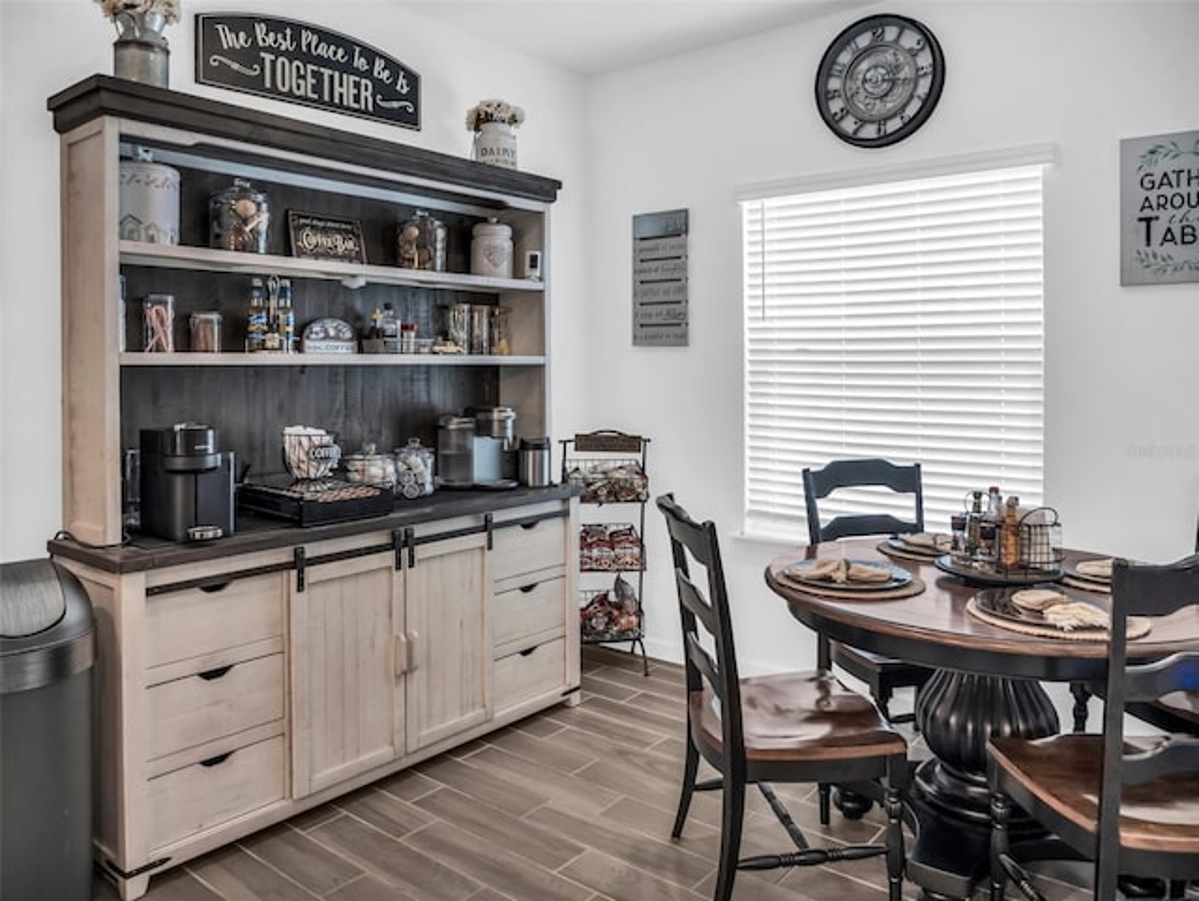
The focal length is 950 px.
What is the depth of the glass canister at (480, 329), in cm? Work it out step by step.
Opposite edges: (481, 304), (479, 354)
Real size ~ 19.8 cm
Size in pixels = sqrt((481 - 479)**2 + (354 - 304)**2) = 50 px
Depth = focal length * real size / size in pixels = 950 * 19.8 / 50 = 376.2 cm
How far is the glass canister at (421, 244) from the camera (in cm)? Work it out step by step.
Opposite edges: (421, 209), (421, 269)
Real size ~ 21.9 cm
Size in pixels = 269 - 209 = 60 px
Depth = focal length * real size / size in pixels = 950 * 21.9 / 60 = 346.8 cm
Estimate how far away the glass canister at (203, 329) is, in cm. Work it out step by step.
Opposite edges: (205, 311), (205, 353)
Real size ~ 12.6 cm
Size in pixels = 353 - 311 = 42 px
Depth = focal length * real size / size in pixels = 950 * 12.6 / 42 = 285.0 cm
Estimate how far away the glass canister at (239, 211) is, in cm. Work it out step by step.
Opposite edges: (239, 178), (239, 251)
Real size ~ 22.4 cm
Size in pixels = 251 - 178 = 73 px
Depth = focal length * real size / size in pixels = 950 * 22.4 / 73 = 291.5 cm
